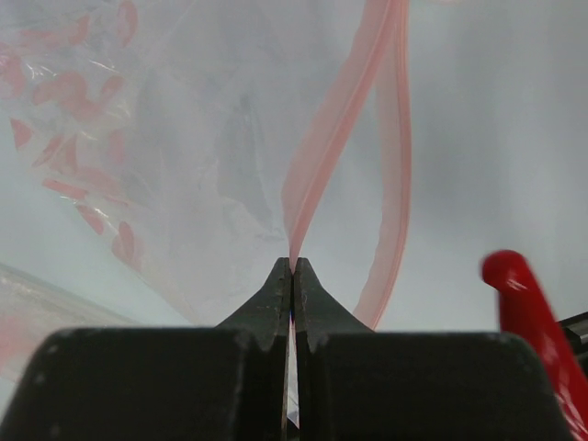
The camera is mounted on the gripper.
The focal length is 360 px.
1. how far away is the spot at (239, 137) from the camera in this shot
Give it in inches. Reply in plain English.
The scene depth at the spot at (239, 137) is 12 inches.
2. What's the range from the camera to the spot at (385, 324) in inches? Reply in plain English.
The camera is separated from the spot at (385, 324) by 15 inches.
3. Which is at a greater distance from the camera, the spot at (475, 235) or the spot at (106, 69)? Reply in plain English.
Of the spot at (475, 235) and the spot at (106, 69), the camera is farther from the spot at (475, 235).
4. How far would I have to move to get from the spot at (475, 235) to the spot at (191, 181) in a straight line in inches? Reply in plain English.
The spot at (475, 235) and the spot at (191, 181) are 11 inches apart.
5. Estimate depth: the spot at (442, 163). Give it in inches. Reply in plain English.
In this image, the depth of the spot at (442, 163) is roughly 13 inches.
